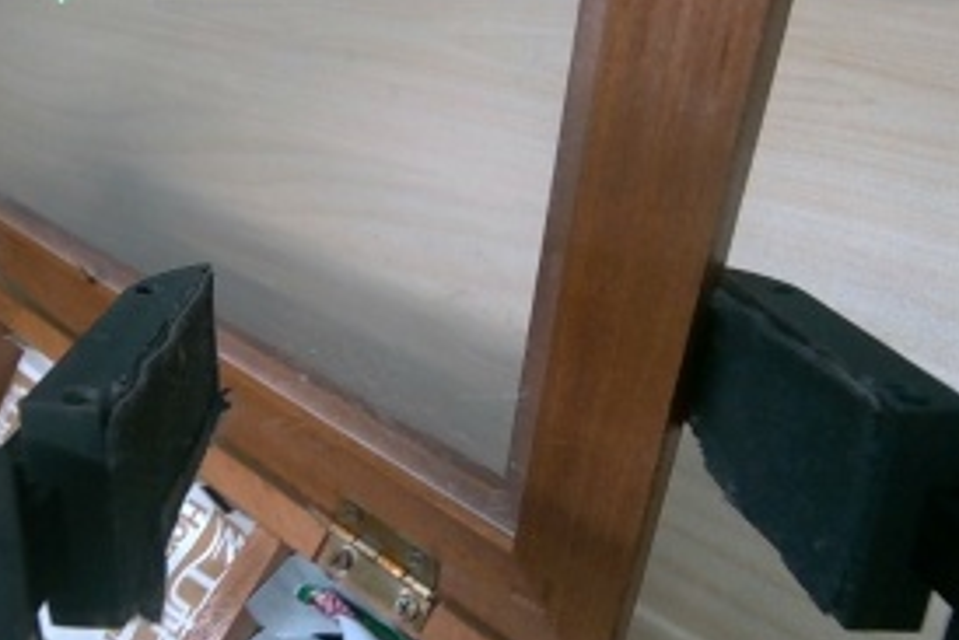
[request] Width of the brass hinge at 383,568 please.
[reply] About 1.2 centimeters, judging by the image.
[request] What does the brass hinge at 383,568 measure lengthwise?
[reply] Estimated 2.4 centimeters.
